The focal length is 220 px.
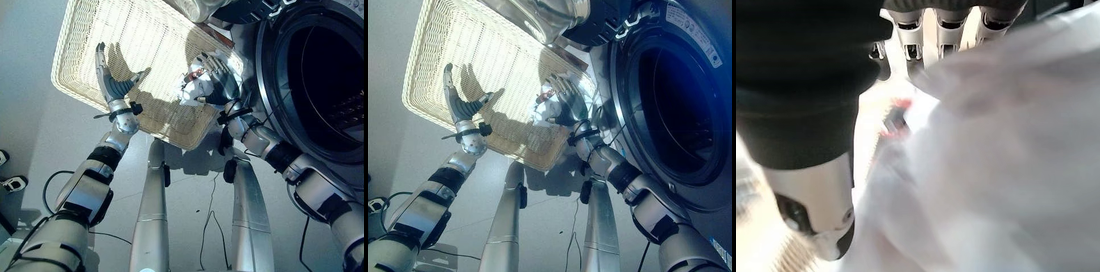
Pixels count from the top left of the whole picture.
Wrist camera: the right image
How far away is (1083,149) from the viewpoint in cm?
11.5

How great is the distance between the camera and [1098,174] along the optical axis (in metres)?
0.110

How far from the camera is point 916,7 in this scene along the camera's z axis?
0.260 feet

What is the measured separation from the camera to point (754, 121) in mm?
55

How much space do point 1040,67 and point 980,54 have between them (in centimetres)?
3.7

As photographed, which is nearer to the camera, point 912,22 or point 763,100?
point 763,100

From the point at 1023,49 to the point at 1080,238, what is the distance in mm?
103

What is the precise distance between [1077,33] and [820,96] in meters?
0.144

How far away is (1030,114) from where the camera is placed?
12.4 cm

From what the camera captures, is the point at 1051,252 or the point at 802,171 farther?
the point at 1051,252

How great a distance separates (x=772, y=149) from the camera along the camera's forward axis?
0.201ft

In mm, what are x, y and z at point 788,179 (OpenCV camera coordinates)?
(-40, 13, 68)

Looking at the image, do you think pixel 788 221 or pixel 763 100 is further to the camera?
pixel 788 221

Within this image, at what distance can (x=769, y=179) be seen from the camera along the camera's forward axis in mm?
69

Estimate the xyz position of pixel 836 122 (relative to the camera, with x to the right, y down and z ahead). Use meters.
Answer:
(-0.024, -0.004, 0.063)

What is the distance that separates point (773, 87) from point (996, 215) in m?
0.116

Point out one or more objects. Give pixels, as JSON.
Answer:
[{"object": "white cloth", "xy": [1034, 167]}]

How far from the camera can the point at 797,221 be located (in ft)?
0.252
